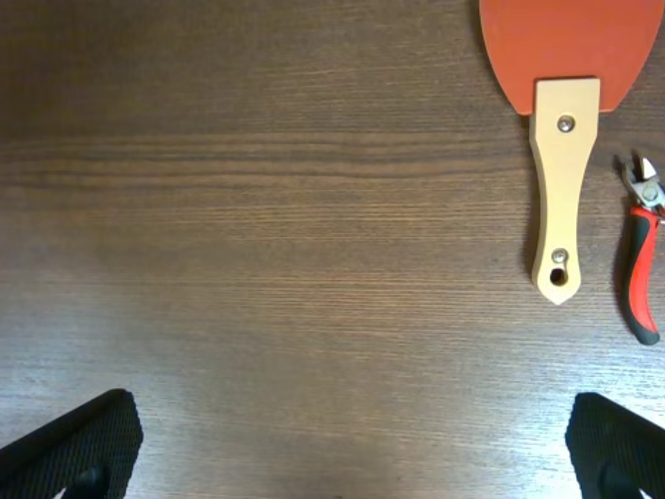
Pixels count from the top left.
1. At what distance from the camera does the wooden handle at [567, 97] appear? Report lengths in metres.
~0.254 metres
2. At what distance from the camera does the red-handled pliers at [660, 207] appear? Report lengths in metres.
~0.262 metres
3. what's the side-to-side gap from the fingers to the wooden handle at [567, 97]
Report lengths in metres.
right 0.123 metres
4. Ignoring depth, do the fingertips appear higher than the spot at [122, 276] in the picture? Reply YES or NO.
NO
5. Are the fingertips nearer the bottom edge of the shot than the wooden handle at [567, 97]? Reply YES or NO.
YES
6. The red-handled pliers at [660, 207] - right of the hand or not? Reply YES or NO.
YES
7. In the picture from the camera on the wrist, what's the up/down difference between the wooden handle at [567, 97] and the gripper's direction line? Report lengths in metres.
up 0.043 metres
